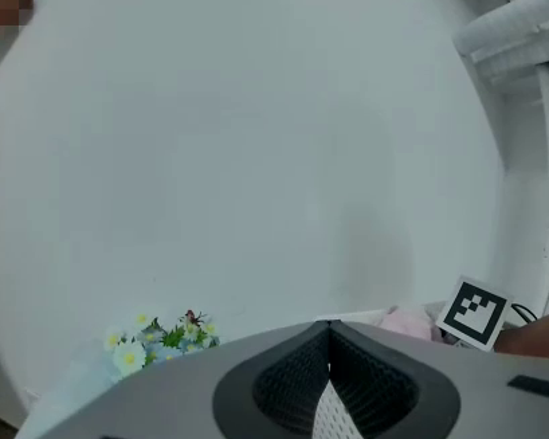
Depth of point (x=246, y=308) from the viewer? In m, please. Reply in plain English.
Measured from the camera, point (x=246, y=308) is 0.390 metres away.

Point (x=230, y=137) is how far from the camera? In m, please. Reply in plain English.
Measured from the camera, point (x=230, y=137) is 0.362 metres away.

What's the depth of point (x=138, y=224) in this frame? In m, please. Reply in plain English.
Relative to the camera, point (x=138, y=224) sits at a depth of 0.349 metres.

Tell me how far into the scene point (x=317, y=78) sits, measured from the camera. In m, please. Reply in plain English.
In camera coordinates, point (x=317, y=78) has a depth of 0.376 metres.

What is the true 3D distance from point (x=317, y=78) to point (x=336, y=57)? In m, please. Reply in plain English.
The real-world distance between point (x=317, y=78) and point (x=336, y=57) is approximately 0.085 metres.

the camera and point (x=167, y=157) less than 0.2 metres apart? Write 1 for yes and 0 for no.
0

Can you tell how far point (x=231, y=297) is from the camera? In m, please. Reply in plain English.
Along the camera's viewing axis, point (x=231, y=297) is 0.384 metres out.

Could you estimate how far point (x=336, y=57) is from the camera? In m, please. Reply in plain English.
Seen from the camera, point (x=336, y=57) lies at a depth of 0.377 metres.

